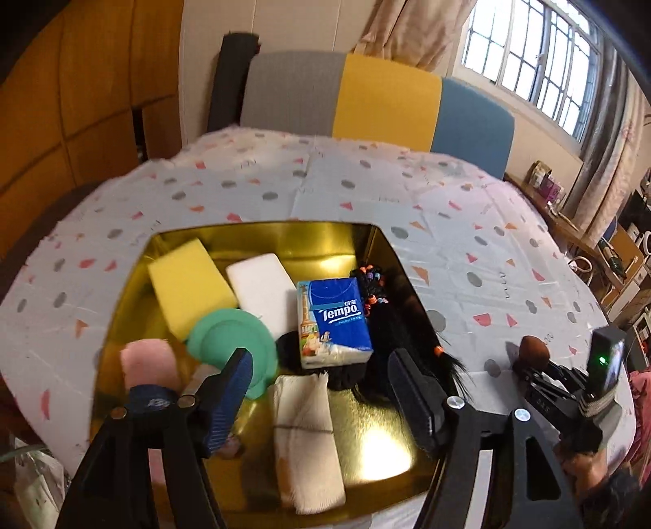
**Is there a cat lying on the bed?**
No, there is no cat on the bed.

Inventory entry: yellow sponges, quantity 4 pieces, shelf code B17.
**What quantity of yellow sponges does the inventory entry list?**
4 pieces

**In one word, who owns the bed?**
Unknown

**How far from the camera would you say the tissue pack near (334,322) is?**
Approximately 189 mm.

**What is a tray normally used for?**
A tray is normally used for holding or carrying several items together.

